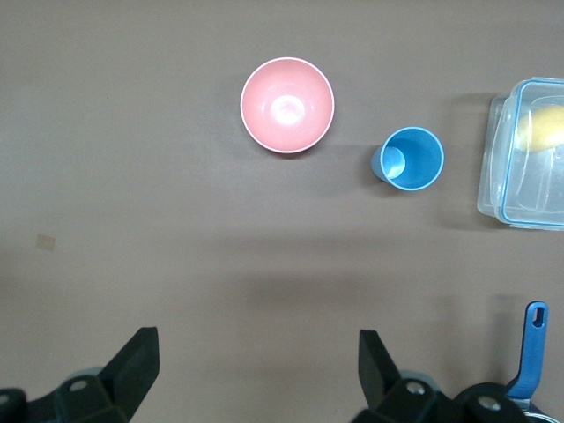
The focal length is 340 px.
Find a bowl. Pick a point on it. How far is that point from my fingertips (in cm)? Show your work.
Where the fingertips would meet: pixel (261, 337), depth ≈ 16.4 cm
Bowl: pixel (286, 96), depth ≈ 52.9 cm
Ahead = object depth - fingertip depth = 52.9 - 16.4 = 36.5 cm
Right of the fingertips ≈ 1.5 cm
Down from the fingertips ≈ -24.1 cm
Straight-line distance = √(ahead² + right² + down²) = √(36.5² + 1.5² + (-24.1)²) = 43.8 cm
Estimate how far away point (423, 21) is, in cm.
53.0
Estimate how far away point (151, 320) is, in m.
0.58
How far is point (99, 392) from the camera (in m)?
0.10
